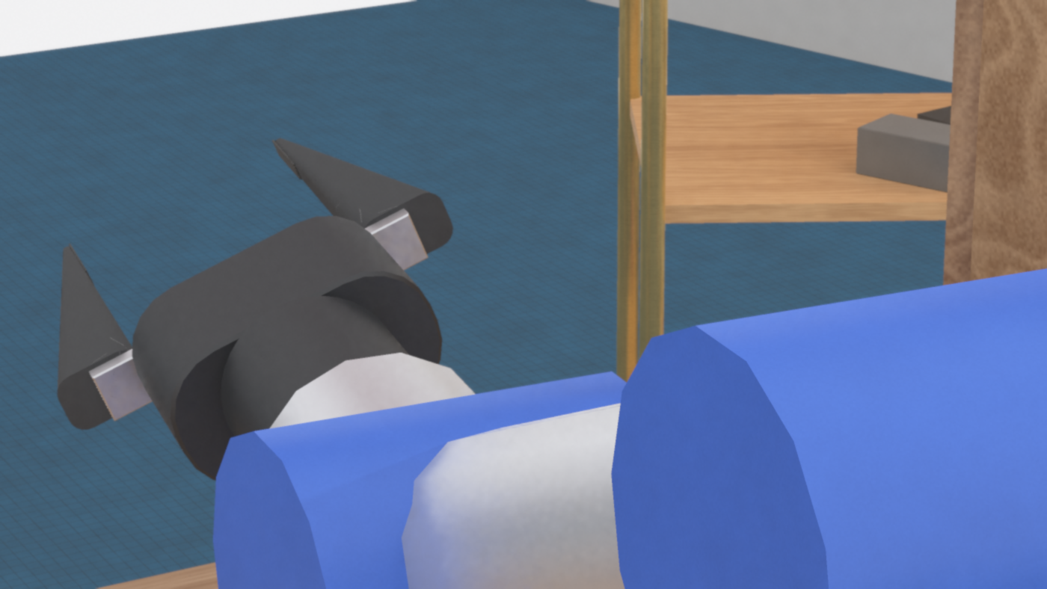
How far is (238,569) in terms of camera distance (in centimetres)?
81.4

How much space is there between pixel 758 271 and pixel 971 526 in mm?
3647

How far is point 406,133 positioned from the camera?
4.850 m

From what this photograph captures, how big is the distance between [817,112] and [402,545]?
1633mm

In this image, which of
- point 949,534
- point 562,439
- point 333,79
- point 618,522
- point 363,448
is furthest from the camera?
point 333,79

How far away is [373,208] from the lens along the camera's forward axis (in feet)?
3.279

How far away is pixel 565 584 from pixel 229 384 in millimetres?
249

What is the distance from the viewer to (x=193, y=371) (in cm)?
92.2

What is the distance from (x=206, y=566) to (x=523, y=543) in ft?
1.809

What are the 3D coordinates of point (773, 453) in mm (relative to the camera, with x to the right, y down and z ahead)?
(47, 30, 578)

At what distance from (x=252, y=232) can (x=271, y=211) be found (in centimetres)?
9.9

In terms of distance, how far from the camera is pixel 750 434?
586 millimetres

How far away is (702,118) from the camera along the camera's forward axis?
2.346m

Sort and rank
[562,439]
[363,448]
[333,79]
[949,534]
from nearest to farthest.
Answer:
1. [949,534]
2. [562,439]
3. [363,448]
4. [333,79]

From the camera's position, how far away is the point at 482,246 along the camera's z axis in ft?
14.180

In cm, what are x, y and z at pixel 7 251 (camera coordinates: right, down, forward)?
(-72.4, -6.0, 430.7)

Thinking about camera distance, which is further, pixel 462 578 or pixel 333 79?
pixel 333 79

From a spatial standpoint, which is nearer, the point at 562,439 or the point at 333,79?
the point at 562,439

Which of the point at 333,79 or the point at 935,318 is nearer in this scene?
the point at 935,318

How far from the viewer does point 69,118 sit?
493.5 cm

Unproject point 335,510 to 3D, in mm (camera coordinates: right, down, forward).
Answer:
(-47, 54, 759)

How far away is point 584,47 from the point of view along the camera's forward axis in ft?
17.524

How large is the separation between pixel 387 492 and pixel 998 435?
22.1cm
